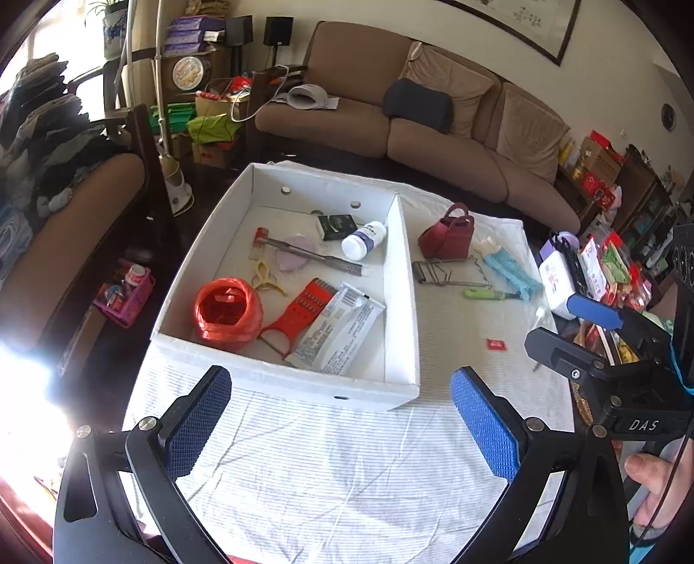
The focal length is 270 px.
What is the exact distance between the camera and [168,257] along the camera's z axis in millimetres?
922

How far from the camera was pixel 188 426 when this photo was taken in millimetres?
69

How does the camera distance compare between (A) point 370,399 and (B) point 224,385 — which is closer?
(B) point 224,385

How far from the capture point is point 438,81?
1.113 meters

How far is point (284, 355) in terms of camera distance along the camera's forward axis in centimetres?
37.4

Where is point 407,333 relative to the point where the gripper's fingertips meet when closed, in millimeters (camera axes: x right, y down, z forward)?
(88, 26, 212)

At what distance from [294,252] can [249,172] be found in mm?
192

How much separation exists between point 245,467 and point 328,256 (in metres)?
0.375

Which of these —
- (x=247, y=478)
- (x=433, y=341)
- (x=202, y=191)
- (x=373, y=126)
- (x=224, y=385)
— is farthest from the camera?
(x=202, y=191)

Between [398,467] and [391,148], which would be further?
[391,148]

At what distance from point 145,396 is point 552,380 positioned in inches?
30.49

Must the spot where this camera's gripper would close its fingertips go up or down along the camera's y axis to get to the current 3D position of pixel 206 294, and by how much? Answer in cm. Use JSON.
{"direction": "up", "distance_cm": 2.7}

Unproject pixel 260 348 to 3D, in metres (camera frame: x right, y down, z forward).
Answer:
(-0.118, 0.088, 0.375)

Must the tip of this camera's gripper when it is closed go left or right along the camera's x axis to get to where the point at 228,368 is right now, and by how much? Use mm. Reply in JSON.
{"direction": "left", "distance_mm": 123}

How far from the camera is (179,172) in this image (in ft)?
3.390

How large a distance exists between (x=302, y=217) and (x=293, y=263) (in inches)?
5.57

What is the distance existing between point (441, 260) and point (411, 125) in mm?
971

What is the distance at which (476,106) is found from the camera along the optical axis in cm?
119.4

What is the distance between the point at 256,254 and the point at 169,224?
761 millimetres

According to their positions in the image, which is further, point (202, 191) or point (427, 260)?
point (202, 191)

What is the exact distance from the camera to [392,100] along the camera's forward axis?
1.186 meters

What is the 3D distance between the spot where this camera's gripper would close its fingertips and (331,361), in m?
0.250

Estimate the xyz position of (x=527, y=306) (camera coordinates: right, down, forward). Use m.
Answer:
(0.469, 0.045, 0.554)

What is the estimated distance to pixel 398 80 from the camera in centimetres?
113.7

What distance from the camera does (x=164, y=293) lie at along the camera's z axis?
2.706 feet

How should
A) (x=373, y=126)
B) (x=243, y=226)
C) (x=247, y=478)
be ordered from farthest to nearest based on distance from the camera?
(x=373, y=126)
(x=243, y=226)
(x=247, y=478)

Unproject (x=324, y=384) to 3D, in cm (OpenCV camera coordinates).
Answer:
(-1.8, 10.2, 27.0)
